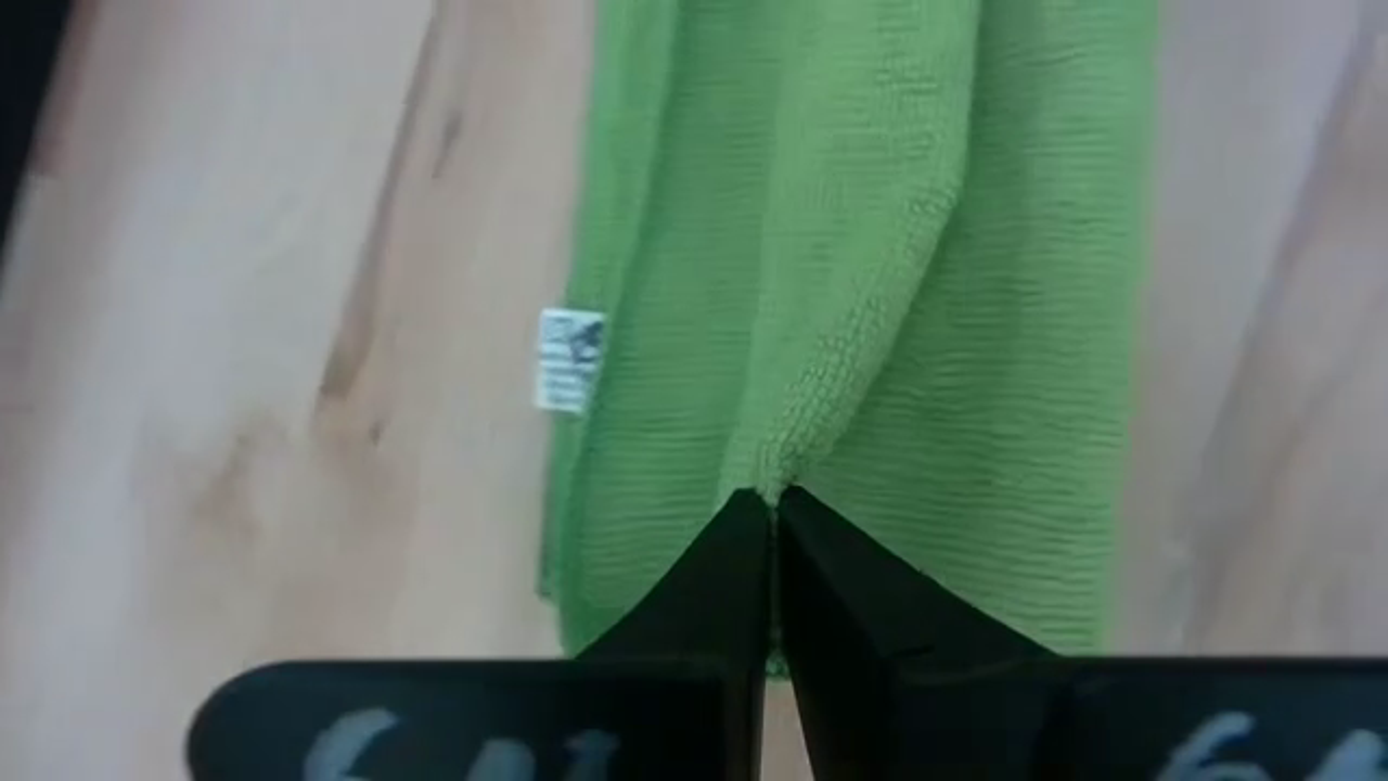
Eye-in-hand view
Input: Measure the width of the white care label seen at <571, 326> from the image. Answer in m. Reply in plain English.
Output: My estimate is 0.013 meters.
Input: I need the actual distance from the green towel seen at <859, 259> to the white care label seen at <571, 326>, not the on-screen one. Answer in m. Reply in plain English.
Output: Roughly 0.058 meters.
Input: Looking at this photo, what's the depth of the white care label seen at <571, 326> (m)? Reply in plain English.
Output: 0.142 meters.
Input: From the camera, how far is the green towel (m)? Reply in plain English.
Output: Estimated at 0.122 meters.
